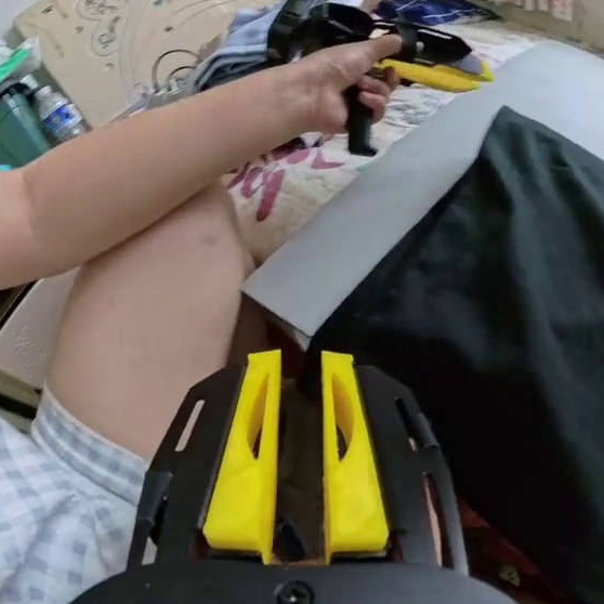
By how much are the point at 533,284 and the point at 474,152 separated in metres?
0.183

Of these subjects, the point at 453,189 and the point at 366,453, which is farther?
the point at 453,189

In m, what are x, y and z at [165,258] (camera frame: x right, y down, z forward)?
(-0.142, -0.050, 0.304)

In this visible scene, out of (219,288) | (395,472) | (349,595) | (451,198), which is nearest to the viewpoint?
(349,595)

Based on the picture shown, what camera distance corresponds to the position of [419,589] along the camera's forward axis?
0.035m

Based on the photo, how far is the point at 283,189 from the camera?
0.443 meters

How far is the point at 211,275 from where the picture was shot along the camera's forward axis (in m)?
0.331

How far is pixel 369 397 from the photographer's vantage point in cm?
8.9

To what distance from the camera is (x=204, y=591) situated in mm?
35

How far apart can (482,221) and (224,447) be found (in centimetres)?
25.6

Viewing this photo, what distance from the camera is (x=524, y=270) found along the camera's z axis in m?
0.194

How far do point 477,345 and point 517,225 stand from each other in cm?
11.5

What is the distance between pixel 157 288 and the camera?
0.290 m

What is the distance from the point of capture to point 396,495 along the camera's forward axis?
5.9 centimetres

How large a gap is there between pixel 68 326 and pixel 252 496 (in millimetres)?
312

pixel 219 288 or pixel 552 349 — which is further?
pixel 219 288

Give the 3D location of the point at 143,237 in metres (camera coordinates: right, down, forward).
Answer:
(-0.165, -0.073, 0.298)

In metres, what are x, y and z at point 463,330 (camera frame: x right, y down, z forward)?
(0.113, 0.016, 0.197)

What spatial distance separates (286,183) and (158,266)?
0.239 metres

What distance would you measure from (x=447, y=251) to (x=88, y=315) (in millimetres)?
334

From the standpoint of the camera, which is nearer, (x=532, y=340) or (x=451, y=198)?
(x=532, y=340)

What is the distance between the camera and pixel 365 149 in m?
0.330

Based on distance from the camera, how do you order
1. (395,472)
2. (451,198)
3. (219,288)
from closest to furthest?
(395,472) → (451,198) → (219,288)
